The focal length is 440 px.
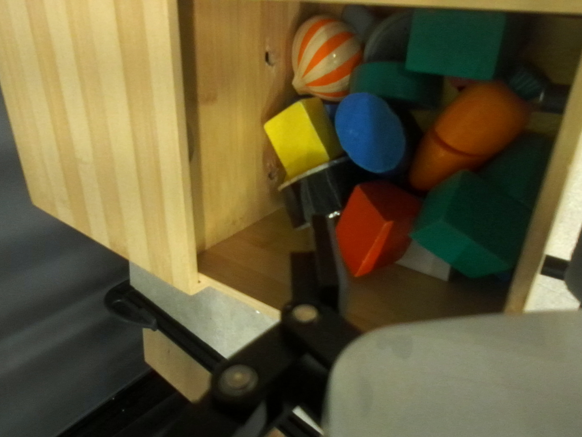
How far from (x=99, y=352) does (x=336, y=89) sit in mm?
750

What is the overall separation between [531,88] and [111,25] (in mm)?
204

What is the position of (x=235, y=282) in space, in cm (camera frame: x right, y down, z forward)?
(-3.1, 3.6, 24.4)

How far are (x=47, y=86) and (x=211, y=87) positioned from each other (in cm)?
11.1

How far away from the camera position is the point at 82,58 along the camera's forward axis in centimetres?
23.7

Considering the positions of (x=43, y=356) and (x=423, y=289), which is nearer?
(x=423, y=289)

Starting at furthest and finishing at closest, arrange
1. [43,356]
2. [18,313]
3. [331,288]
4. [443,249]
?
[43,356] > [18,313] > [443,249] > [331,288]

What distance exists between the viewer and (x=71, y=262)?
68.1 cm

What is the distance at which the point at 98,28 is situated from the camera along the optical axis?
0.720 feet

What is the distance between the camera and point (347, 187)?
0.25m

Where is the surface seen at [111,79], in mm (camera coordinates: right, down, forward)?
(-93, -72, 229)

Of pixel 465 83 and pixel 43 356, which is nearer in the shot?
pixel 465 83

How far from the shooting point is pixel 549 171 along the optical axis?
13.5 cm

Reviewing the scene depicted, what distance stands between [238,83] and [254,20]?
0.04m

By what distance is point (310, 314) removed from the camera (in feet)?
0.36

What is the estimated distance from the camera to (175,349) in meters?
0.64

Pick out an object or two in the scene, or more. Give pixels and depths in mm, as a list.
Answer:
- open drawer [561, 172]: 133 mm
- red block [373, 230]: 223 mm
- green block [470, 223]: 201 mm
- yellow block [303, 137]: 263 mm

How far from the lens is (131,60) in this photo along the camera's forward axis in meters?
0.21
